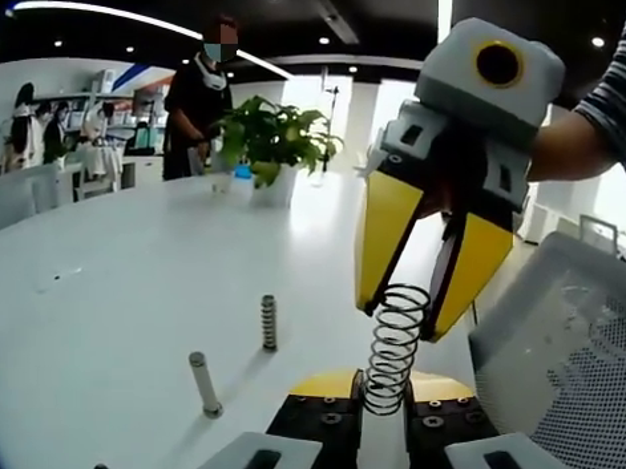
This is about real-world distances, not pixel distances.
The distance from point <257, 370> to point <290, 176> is 62cm.
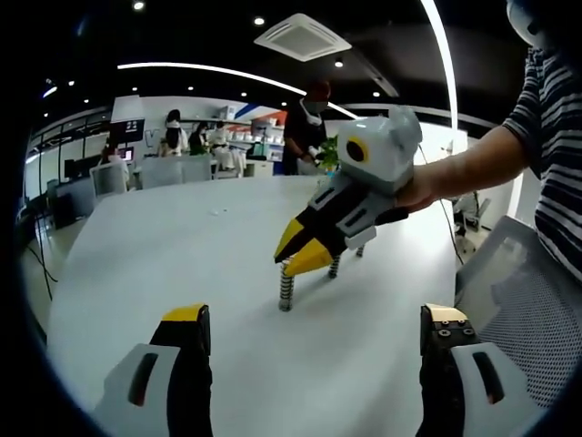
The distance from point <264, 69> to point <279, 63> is 41cm.
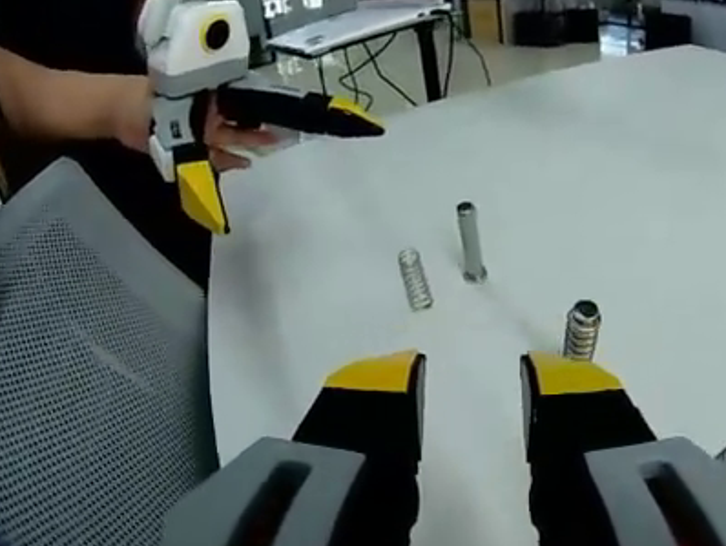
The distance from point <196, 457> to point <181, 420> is 3cm.
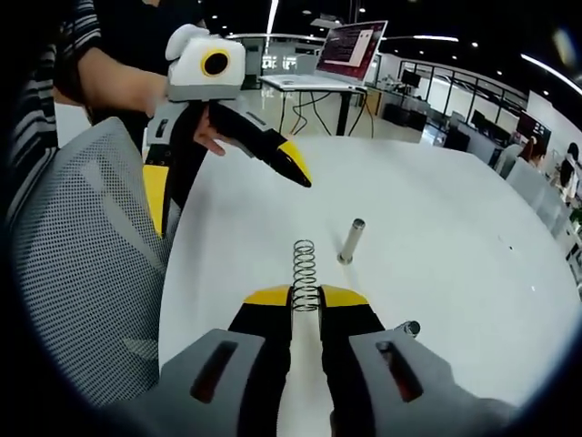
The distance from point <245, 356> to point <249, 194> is 27cm.
